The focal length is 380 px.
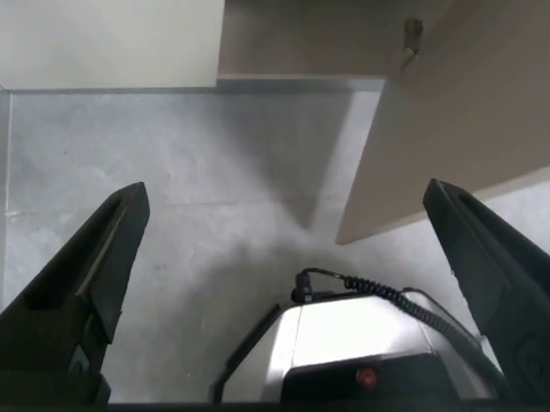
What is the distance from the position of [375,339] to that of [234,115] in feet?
1.926

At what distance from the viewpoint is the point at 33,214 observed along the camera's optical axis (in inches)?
29.99

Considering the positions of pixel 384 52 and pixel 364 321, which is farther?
pixel 384 52

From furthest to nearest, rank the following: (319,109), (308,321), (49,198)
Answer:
1. (319,109)
2. (49,198)
3. (308,321)

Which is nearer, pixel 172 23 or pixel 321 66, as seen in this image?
pixel 172 23

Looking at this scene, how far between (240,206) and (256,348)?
1.212ft

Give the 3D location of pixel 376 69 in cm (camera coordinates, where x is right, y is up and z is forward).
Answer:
(22.3, 30.3, 84.1)

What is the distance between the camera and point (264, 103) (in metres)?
0.921

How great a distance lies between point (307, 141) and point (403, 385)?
0.566 m

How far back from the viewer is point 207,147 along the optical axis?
86.9cm

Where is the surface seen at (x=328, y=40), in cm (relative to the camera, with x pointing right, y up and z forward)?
(11.6, 36.5, 83.4)

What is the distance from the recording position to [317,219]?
0.882 m

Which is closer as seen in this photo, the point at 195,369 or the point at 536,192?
the point at 195,369

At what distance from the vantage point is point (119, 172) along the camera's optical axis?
2.677 feet

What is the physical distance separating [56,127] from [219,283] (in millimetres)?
496

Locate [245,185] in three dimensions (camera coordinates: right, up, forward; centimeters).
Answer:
(-7.0, 4.6, 86.7)

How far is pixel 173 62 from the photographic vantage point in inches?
26.62

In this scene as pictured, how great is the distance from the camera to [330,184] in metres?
0.909

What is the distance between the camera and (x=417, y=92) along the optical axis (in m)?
0.671

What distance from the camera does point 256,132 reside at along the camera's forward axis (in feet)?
2.957

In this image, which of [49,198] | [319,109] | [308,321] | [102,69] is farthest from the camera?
[319,109]

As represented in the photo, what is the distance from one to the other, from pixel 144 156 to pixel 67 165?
16.5cm

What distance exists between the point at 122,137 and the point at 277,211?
389 mm
